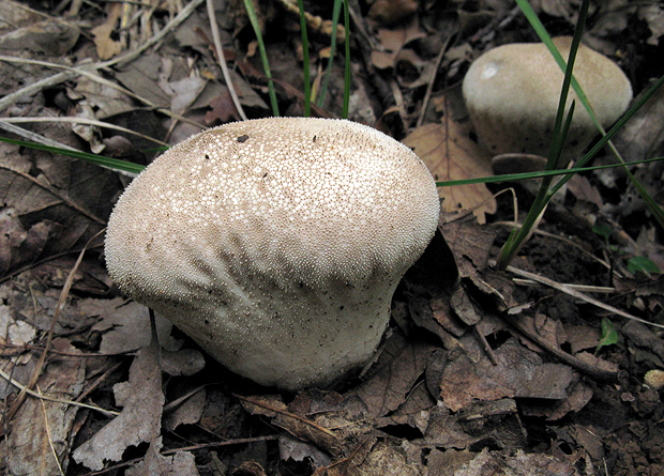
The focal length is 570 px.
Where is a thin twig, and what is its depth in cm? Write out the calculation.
Position in the image: (49, 335)
Opposite edges: (9, 420), (101, 230)
Apparent size = sqrt((101 - 9)**2 + (420 - 230)**2) = 211 px
Physical size ~ 6.1 cm
Depth = focal length * physical size / apparent size = 570 * 6.1 / 211 = 16.5 cm
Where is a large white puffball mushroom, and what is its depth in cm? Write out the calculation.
Position in the image: (276, 243)
Opposite edges: (106, 259), (434, 227)
Apparent size = sqrt((434 - 106)**2 + (259 - 227)**2) = 330 px
Physical size ~ 8.1 cm
Depth = focal length * physical size / apparent size = 570 * 8.1 / 330 = 14.0 cm
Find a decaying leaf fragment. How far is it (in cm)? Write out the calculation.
Position in the image: (132, 414)
Opposite edges: (95, 470), (156, 344)
Apparent size = sqrt((156 - 95)**2 + (470 - 344)**2) = 140 px
Physical size ~ 3.9 cm
Depth = focal length * physical size / apparent size = 570 * 3.9 / 140 = 15.9 cm
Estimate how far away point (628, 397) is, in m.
0.17
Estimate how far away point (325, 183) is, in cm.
13.4
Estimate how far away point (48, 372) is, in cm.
17.0
